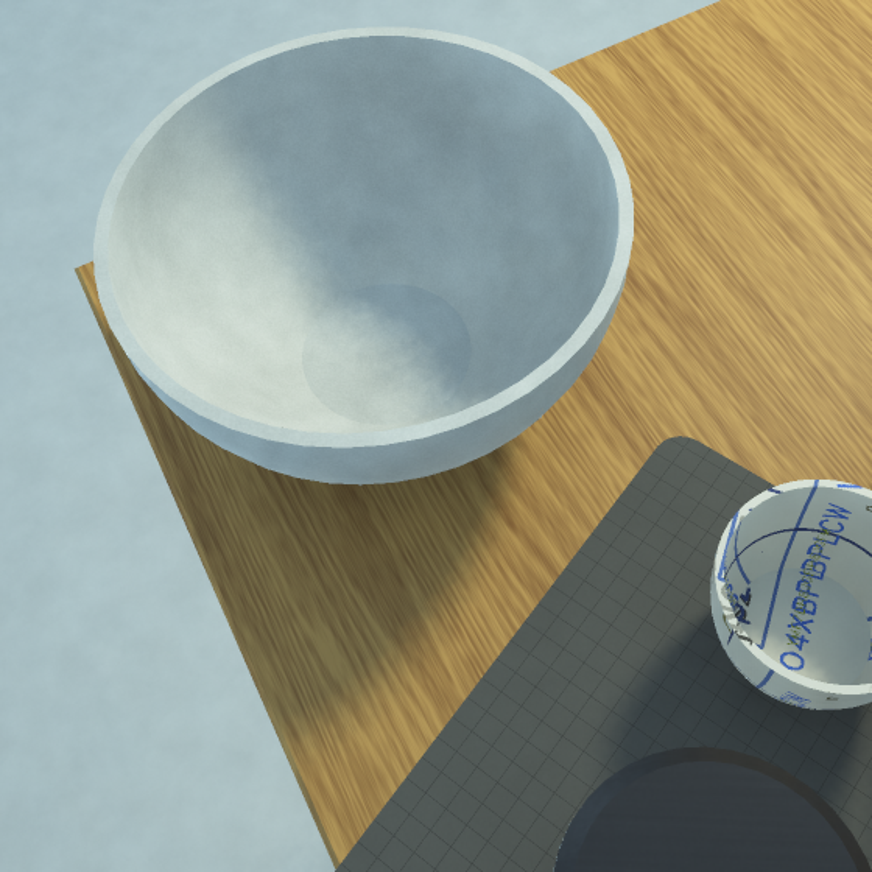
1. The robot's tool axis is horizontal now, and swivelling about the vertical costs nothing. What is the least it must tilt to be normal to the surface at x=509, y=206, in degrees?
39
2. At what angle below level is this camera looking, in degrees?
60
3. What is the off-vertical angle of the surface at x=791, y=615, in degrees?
90
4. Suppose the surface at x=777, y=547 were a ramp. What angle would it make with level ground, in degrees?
70
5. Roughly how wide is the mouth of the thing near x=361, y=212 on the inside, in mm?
167
